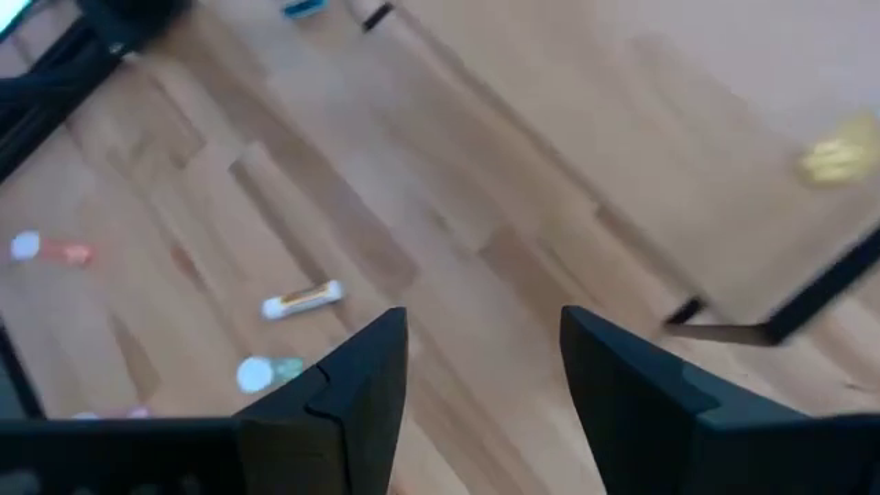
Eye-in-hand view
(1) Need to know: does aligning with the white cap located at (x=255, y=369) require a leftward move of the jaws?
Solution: yes
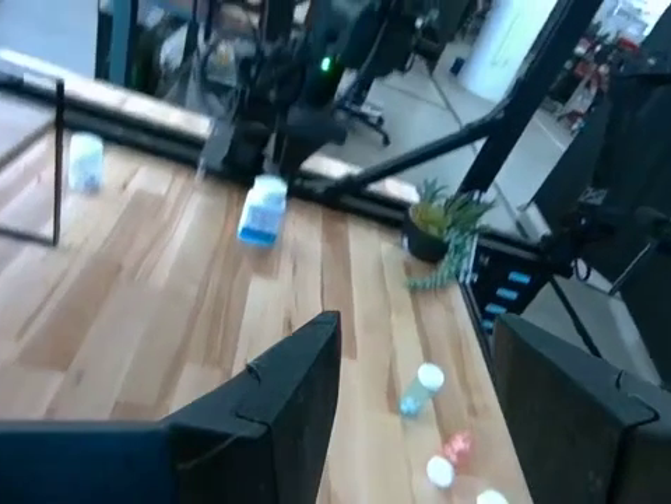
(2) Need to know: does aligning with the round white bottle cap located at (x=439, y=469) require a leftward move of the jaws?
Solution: no
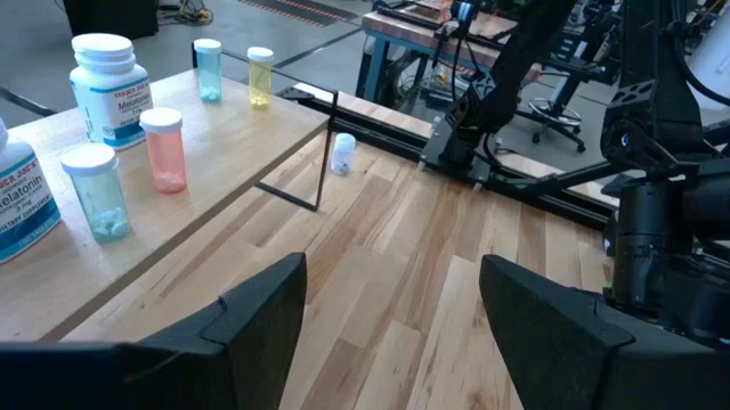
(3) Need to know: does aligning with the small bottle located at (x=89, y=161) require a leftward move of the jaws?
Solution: yes
